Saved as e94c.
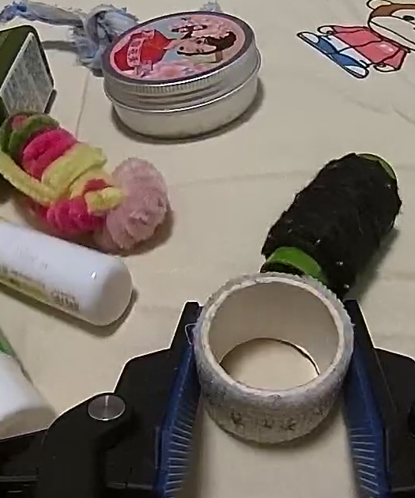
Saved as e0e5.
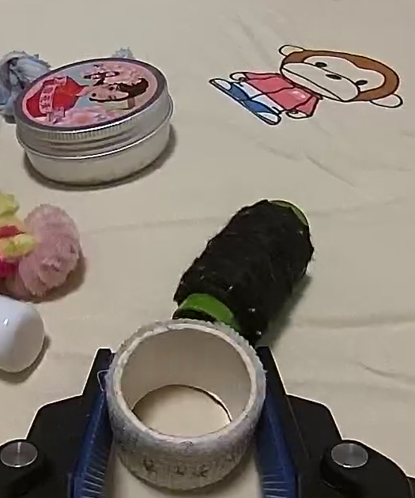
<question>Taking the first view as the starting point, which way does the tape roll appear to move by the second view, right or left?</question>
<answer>left</answer>
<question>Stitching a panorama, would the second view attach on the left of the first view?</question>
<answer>no</answer>
